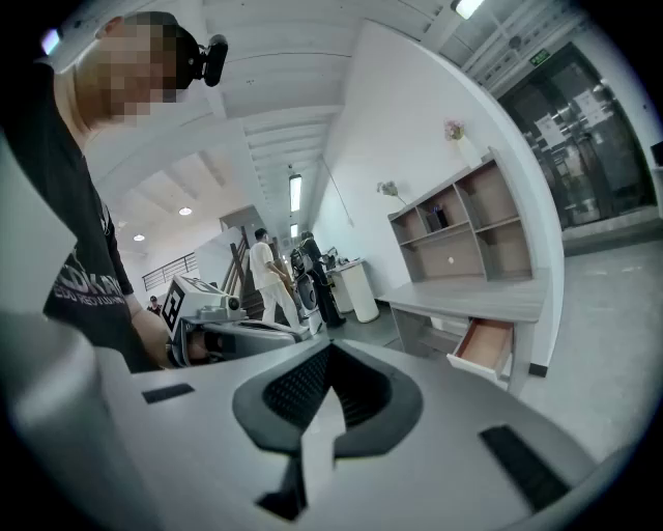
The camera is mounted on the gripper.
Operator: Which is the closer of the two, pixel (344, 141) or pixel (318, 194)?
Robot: Pixel (344, 141), I think.
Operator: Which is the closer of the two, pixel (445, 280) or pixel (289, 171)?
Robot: Pixel (445, 280), I think.
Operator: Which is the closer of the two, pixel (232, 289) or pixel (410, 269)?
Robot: Pixel (410, 269), I think.
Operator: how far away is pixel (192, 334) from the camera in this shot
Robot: I'd say 0.15 m.
